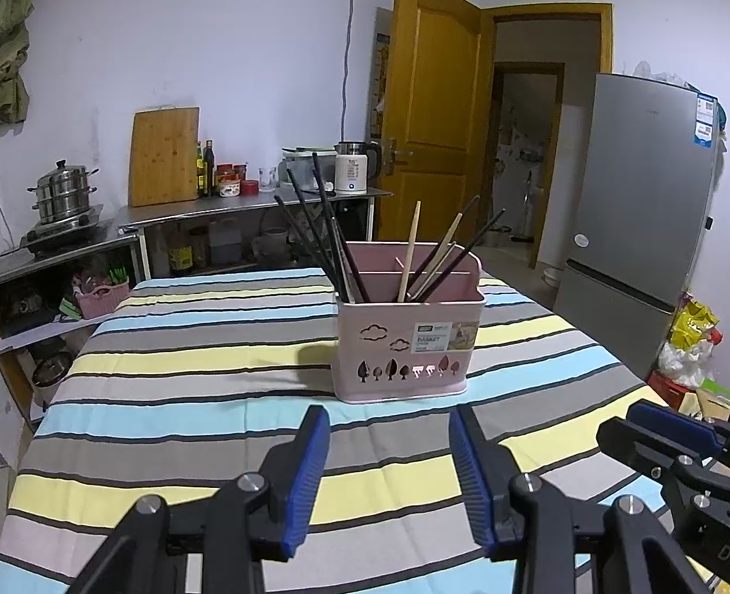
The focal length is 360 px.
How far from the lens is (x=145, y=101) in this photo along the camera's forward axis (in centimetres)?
120.6

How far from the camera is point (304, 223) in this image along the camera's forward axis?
177.8 centimetres

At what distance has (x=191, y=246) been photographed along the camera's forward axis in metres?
1.482

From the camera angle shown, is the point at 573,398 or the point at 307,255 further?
the point at 307,255

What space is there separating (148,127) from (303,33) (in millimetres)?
912

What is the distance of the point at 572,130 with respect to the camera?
2443 millimetres

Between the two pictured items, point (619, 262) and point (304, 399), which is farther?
point (619, 262)

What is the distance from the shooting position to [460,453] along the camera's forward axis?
95 millimetres

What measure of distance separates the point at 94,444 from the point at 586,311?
1.445m

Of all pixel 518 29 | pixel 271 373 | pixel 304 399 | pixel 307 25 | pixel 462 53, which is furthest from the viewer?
pixel 518 29

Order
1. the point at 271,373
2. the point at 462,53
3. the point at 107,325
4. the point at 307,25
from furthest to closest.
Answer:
the point at 462,53 > the point at 307,25 > the point at 107,325 > the point at 271,373

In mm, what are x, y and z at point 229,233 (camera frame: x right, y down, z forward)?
(-638, -303, 1574)

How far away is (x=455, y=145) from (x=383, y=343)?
74.60 inches

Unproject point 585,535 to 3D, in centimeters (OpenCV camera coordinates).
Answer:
(4.9, 5.3, 5.5)

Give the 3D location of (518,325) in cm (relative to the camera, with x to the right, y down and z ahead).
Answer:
(23.4, 4.1, 50.7)

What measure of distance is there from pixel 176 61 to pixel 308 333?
1.585 m

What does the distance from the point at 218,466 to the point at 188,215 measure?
42.98 inches

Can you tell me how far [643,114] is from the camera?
0.813 metres

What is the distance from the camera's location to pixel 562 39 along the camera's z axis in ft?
7.167

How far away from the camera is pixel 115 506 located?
200mm

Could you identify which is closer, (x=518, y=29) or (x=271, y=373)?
(x=271, y=373)

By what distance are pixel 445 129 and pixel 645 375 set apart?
158.7 centimetres

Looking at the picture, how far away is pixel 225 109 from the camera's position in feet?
4.738
